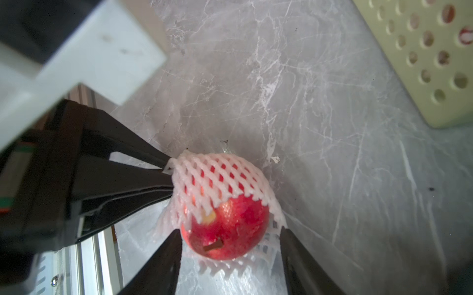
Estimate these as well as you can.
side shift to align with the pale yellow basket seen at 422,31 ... 11.1 cm to the right
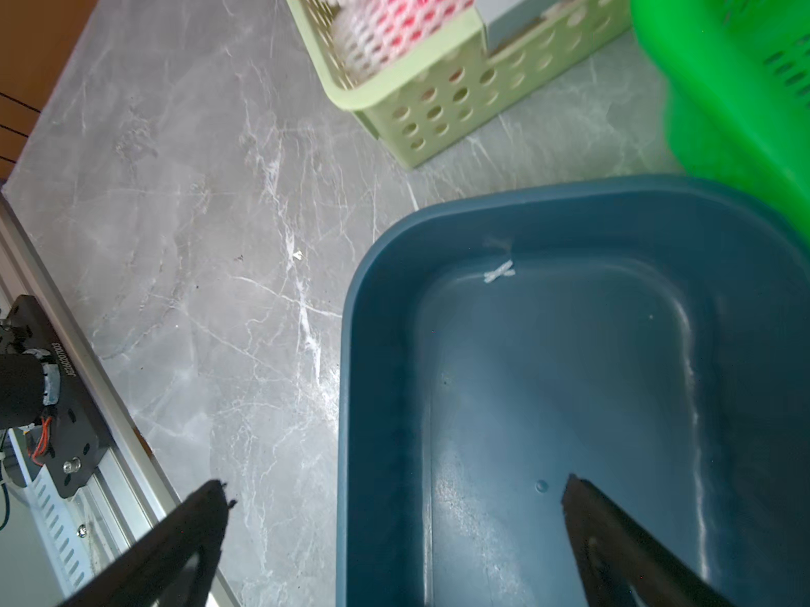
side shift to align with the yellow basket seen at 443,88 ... 2.1 cm to the right
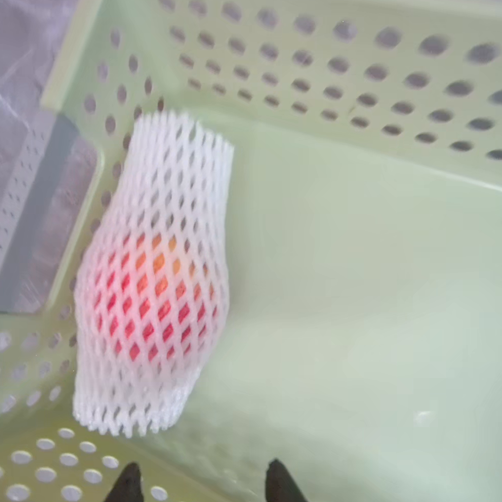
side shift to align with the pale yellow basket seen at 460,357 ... 12.1 cm to the right
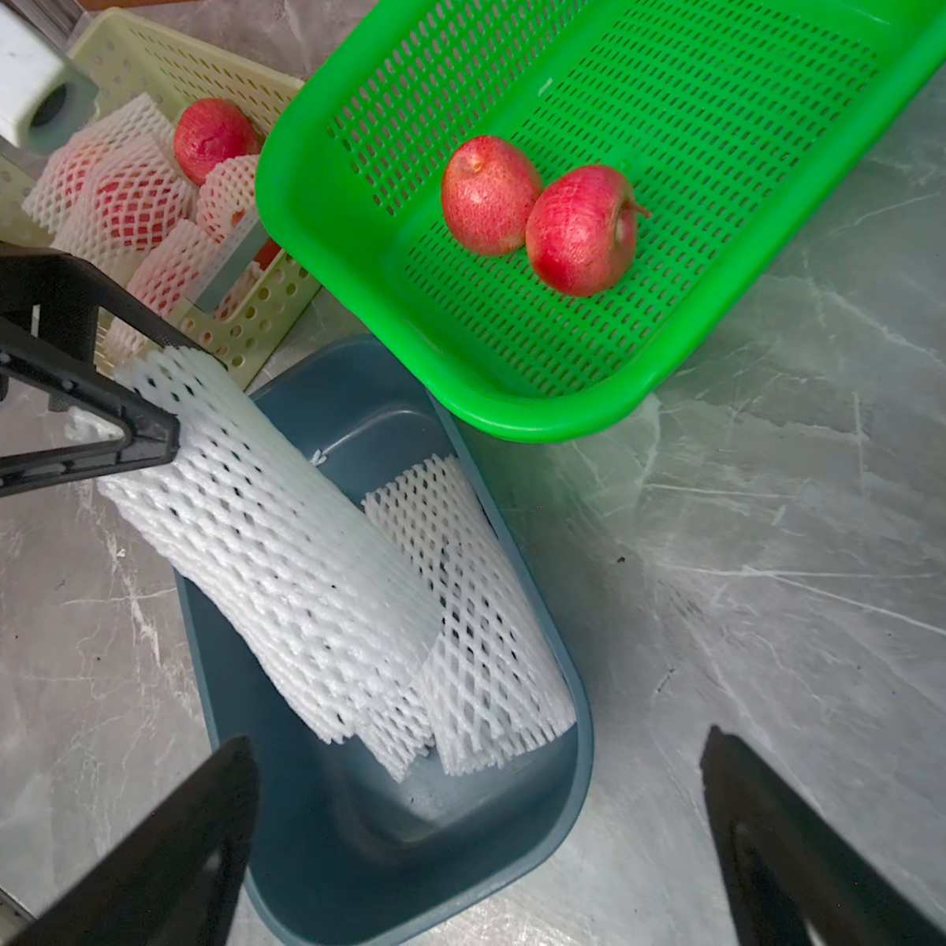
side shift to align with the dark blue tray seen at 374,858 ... 5.5 cm to the left
